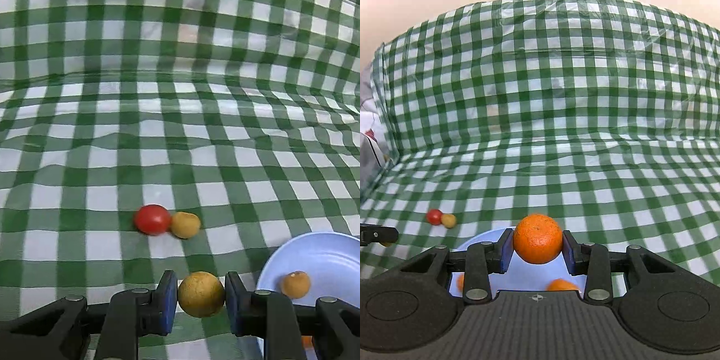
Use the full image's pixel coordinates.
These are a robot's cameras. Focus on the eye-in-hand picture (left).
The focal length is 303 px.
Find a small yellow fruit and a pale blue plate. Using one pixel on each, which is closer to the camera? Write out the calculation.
Small yellow fruit: at (201, 293), depth: about 13.0 cm
Pale blue plate: at (337, 259), depth: about 30.3 cm
Compare the depths: 13.0 < 30.3
Closer: small yellow fruit
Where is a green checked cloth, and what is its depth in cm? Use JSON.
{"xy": [89, 162], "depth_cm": 32.9}
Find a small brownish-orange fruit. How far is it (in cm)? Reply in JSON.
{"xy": [296, 283], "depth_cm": 25.7}
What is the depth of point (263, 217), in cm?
33.1
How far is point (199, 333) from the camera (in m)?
0.233
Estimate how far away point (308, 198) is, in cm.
36.4
